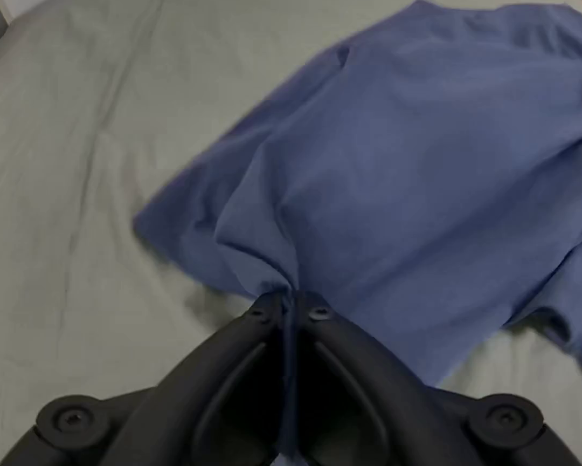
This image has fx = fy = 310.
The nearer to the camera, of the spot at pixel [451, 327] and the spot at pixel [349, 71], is the spot at pixel [451, 327].
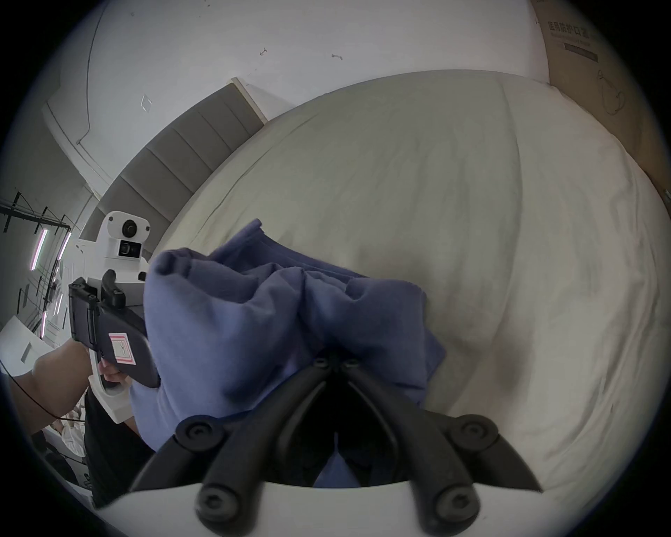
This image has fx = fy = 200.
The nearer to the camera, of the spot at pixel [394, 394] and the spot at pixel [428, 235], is the spot at pixel [394, 394].
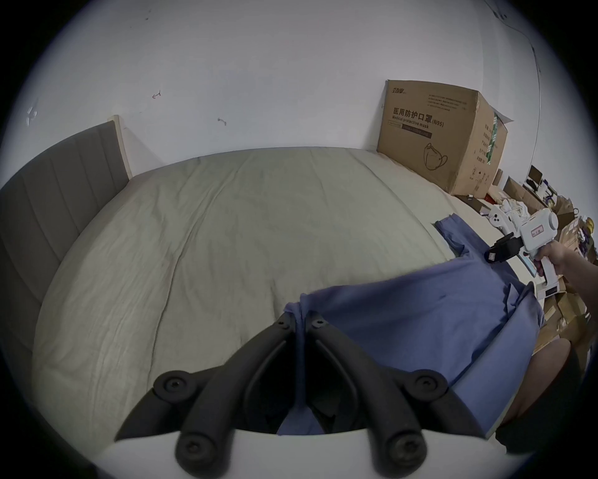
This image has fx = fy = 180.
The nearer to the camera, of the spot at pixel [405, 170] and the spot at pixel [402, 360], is the spot at pixel [402, 360].
